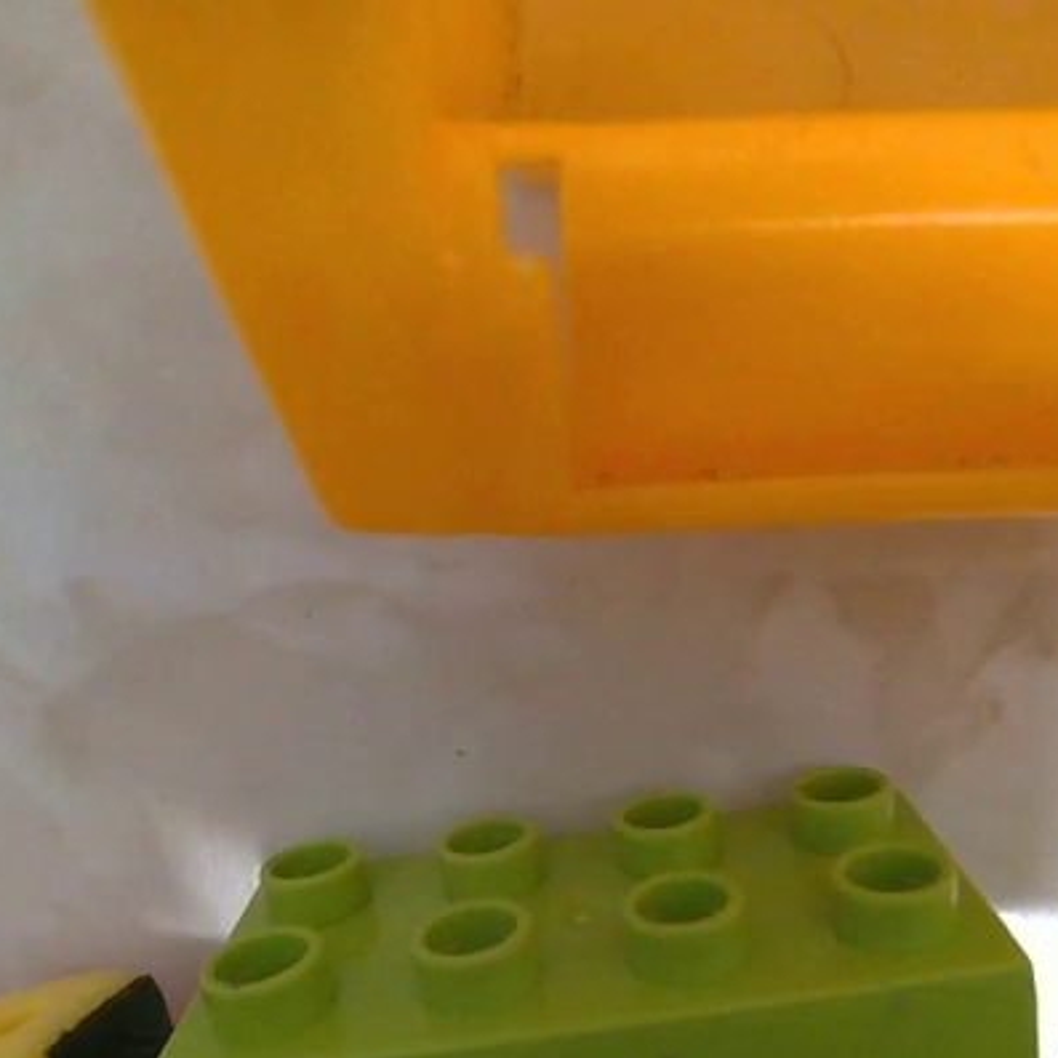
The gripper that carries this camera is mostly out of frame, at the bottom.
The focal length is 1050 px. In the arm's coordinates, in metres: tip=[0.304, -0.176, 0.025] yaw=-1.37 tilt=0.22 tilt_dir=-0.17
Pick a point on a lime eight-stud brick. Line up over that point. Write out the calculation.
Lime eight-stud brick: pixel (680, 1019)
Where the gripper would land: (615, 1031)
Error right in the picture ≈ 0.004 m
Error up in the picture ≈ 0.013 m
Picture right, in the arm's axes = (cos(yaw), sin(yaw)) = (cos(-1.37), sin(-1.37)) = (0.199, -0.980)
Picture up, in the arm's axes = (-sin(yaw), cos(yaw)) = (0.980, 0.199)
Move = error right * picture right + error up * picture up = 0.004 * (0.199, -0.980) + 0.013 * (0.980, 0.199) = (0.014, -0.001) m
Target = tip + move = (0.304, -0.176) + (0.014, -0.001) = (0.318, -0.177) m
Length of the move = sqrt(0.014^2 + (-0.001)^2) = 0.014 m
Lined up before the move (within 0.02 m)? 0.014 < 0.02, so yes
